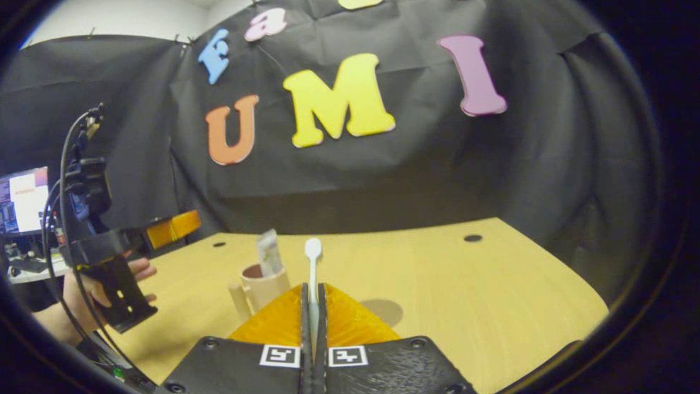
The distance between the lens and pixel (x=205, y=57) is 86.0 cm.
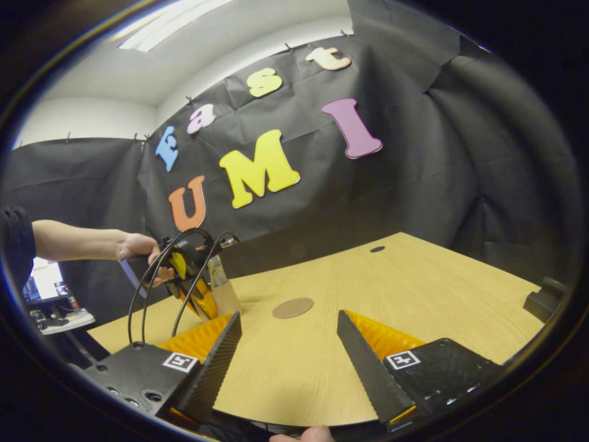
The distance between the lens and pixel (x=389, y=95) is 62.2 cm.
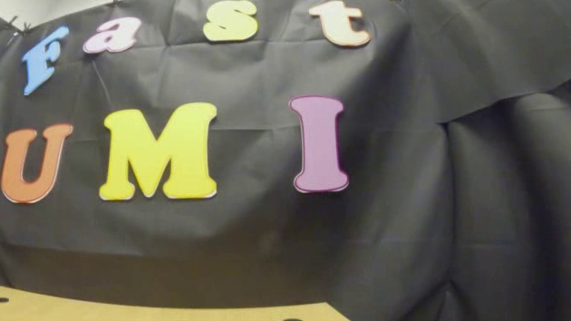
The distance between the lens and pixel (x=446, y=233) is 76.6 cm.
